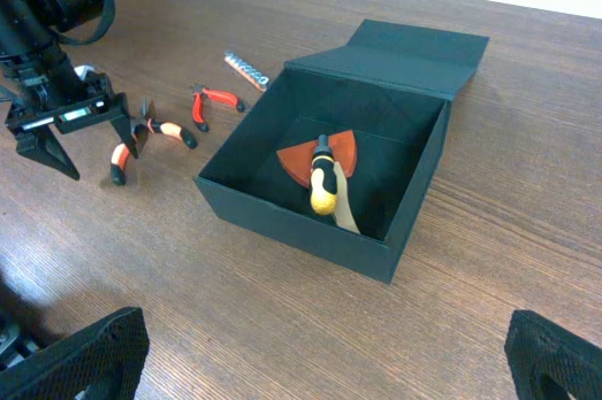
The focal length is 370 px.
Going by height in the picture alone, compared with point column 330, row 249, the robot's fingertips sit lower.
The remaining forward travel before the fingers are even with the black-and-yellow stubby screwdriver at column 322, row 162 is 29.8 cm.
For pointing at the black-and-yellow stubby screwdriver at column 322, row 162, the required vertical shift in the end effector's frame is down.
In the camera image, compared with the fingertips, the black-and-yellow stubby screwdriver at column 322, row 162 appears higher.
